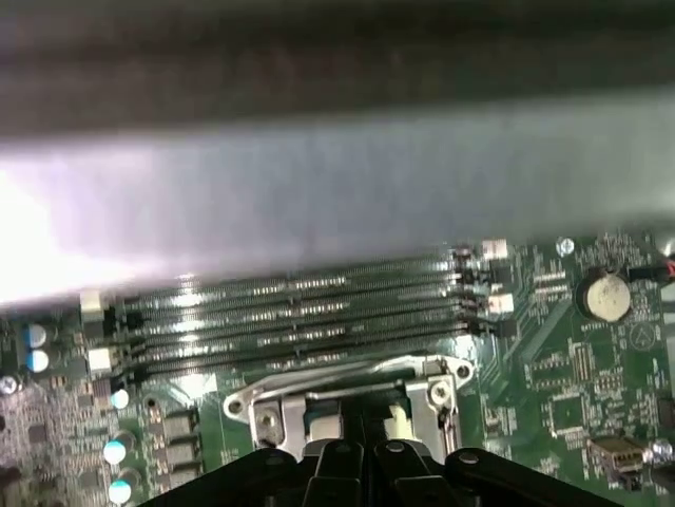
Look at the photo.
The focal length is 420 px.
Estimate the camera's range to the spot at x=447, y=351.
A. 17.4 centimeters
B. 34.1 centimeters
A

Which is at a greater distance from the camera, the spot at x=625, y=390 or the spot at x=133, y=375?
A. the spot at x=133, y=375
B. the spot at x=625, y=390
B

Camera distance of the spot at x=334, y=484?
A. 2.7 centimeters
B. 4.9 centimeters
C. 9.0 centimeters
C

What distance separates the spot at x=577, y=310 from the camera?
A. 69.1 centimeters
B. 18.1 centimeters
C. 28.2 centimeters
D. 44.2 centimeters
B

